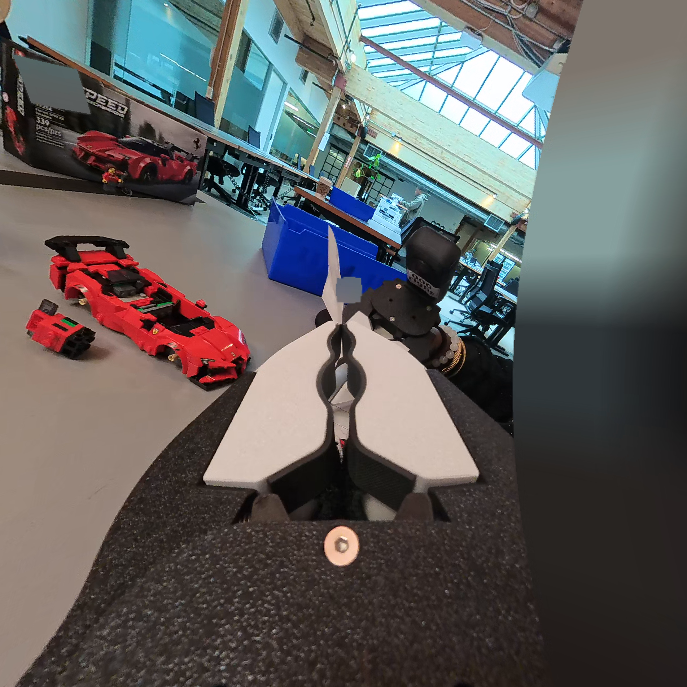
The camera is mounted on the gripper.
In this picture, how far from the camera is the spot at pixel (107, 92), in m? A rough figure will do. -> Around 0.44 meters.
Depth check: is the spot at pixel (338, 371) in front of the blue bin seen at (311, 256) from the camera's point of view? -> yes
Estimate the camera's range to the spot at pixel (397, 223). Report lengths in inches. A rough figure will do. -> Its depth is about 103 inches.
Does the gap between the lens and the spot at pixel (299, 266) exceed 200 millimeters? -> yes
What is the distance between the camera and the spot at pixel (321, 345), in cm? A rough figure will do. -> It's 11 centimeters away.
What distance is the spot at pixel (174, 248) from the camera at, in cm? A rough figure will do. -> The camera is 42 centimeters from the spot at pixel (174, 248).
